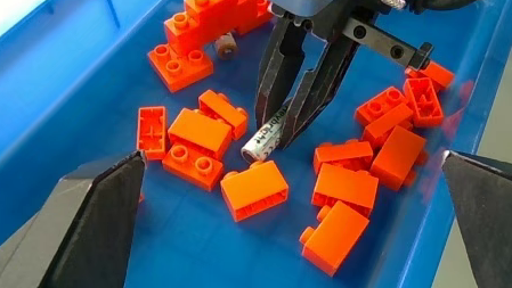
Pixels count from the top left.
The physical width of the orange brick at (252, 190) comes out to 1.2 in.
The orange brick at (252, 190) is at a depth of 8.6 in.
